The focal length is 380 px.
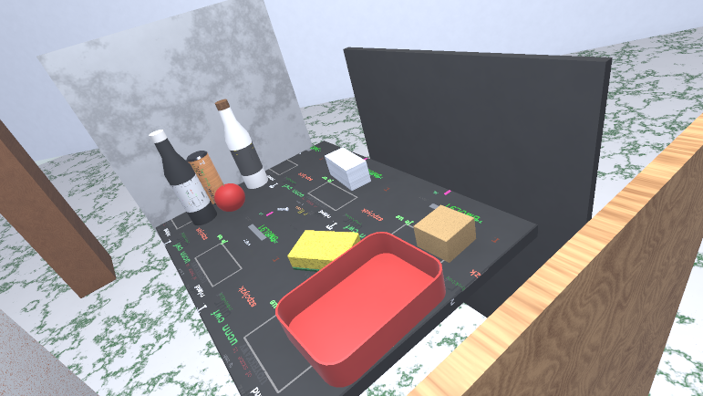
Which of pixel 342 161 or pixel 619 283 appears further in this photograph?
pixel 342 161

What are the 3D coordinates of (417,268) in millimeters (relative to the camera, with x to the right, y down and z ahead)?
(108, 117, 617)

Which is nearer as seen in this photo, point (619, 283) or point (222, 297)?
point (619, 283)

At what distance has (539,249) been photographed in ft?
2.868

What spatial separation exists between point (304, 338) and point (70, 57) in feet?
2.709

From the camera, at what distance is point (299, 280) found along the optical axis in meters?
0.669

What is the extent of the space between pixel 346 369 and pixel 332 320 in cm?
11.2

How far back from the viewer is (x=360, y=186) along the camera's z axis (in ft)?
2.912

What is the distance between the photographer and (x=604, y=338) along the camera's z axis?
323 mm

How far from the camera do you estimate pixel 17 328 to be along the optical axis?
34.10 inches

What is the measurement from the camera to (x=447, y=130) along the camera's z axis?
932 millimetres

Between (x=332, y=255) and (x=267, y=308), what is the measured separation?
13.9 centimetres

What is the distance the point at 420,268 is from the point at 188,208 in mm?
579

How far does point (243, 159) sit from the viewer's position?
3.180 ft

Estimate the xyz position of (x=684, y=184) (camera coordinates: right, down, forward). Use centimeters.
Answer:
(28.2, -1.1, 31.1)

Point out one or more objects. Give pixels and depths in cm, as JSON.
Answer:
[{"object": "bottle", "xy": [184, 182], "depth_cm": 86.3}, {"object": "tray", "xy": [361, 306], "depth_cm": 58.0}]

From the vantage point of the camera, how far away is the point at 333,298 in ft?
1.995

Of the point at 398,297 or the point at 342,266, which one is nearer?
the point at 398,297
